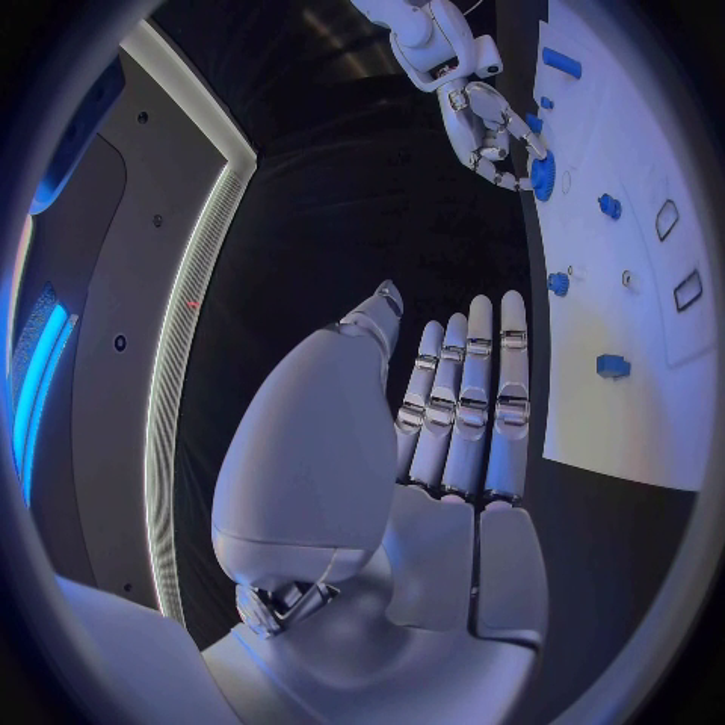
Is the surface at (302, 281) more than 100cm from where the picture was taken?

No.

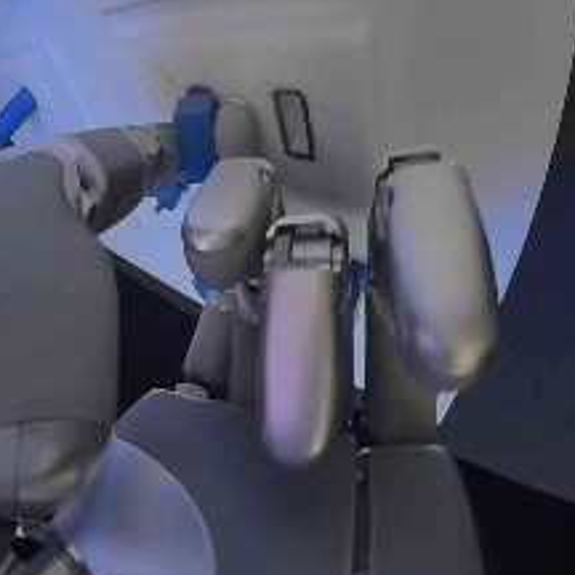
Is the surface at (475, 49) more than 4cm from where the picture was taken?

Yes.

